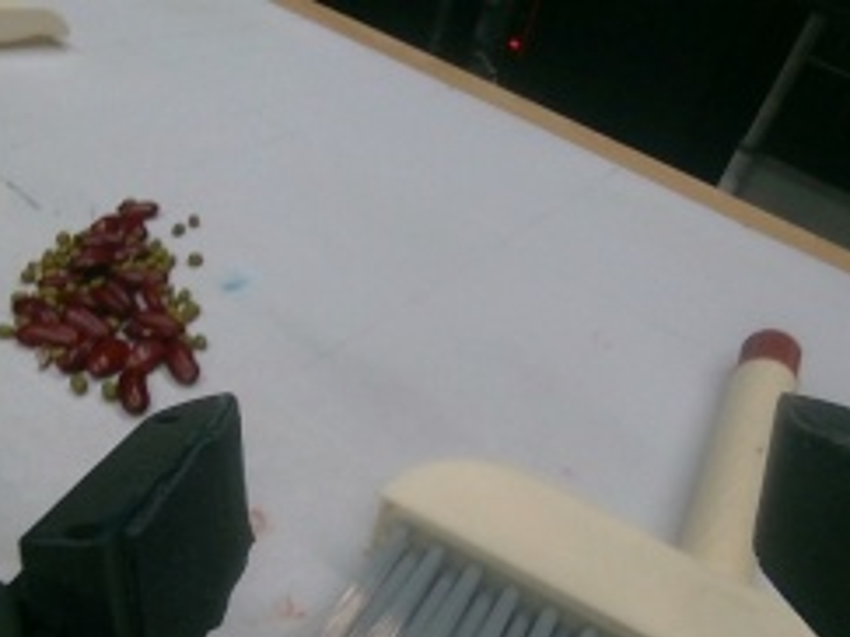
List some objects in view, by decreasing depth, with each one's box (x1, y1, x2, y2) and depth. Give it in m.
red kidney bean: [84, 214, 133, 245]; 0.265 m
red kidney bean: [91, 284, 136, 318]; 0.235 m
red kidney bean: [126, 308, 182, 340]; 0.231 m
red kidney bean: [63, 304, 112, 340]; 0.225 m
red kidney bean: [10, 294, 56, 322]; 0.225 m
red kidney bean: [164, 340, 199, 385]; 0.224 m
red kidney bean: [126, 340, 168, 374]; 0.223 m
red kidney bean: [84, 336, 129, 378]; 0.218 m
red kidney bean: [14, 322, 80, 346]; 0.217 m
red kidney bean: [56, 340, 94, 374]; 0.214 m
red kidney bean: [115, 368, 150, 416]; 0.212 m

